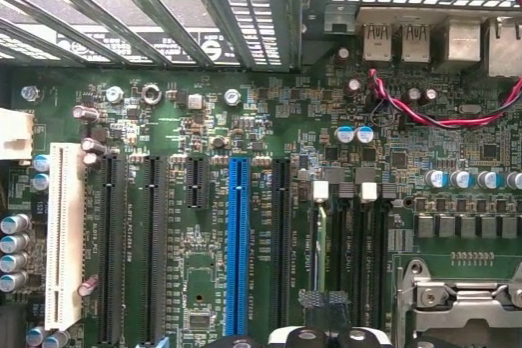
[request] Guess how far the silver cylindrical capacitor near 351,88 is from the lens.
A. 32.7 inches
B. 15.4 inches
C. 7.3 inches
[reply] C
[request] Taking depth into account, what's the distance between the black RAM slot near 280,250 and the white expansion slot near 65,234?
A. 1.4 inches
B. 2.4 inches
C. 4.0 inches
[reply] C
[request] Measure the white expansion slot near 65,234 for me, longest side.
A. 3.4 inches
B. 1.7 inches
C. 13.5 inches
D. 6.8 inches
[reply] A
